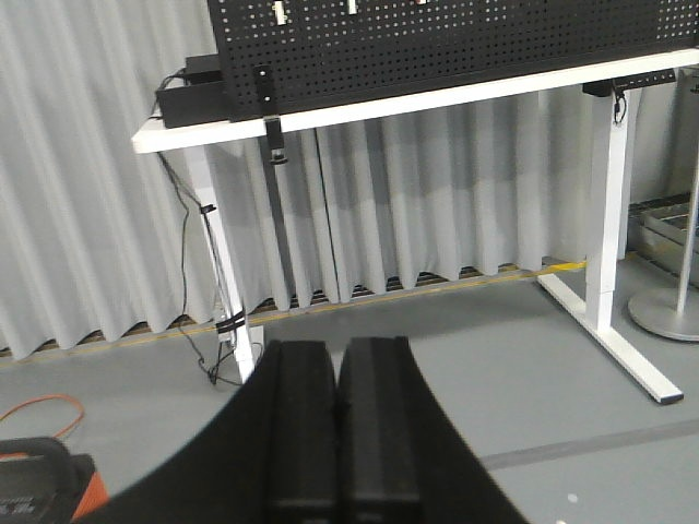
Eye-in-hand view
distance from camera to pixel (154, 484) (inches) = 2.9
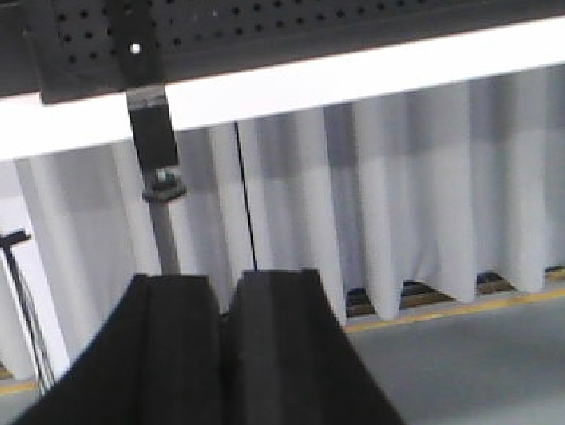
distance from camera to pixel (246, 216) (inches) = 54.3
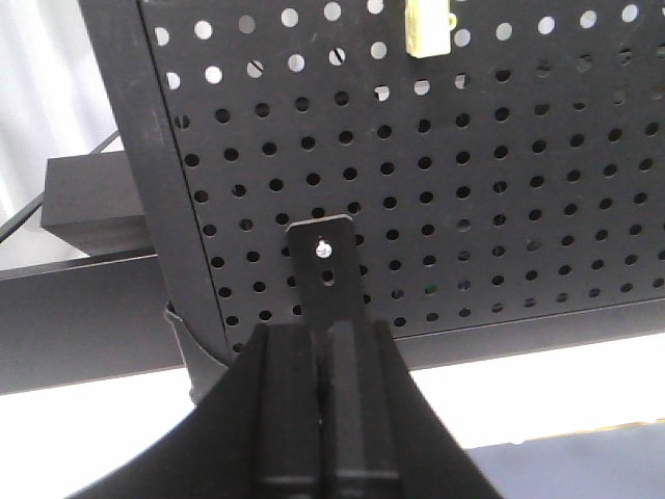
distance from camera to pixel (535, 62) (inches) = 7.9
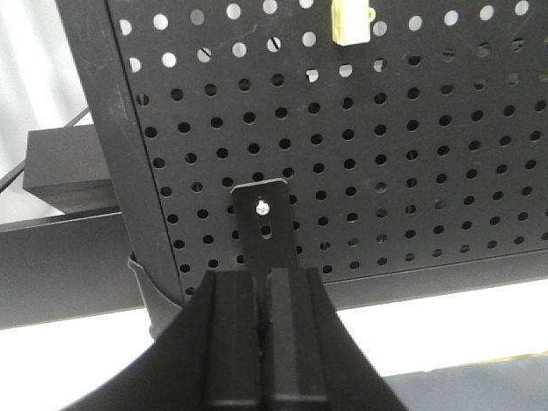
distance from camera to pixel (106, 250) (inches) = 10.5
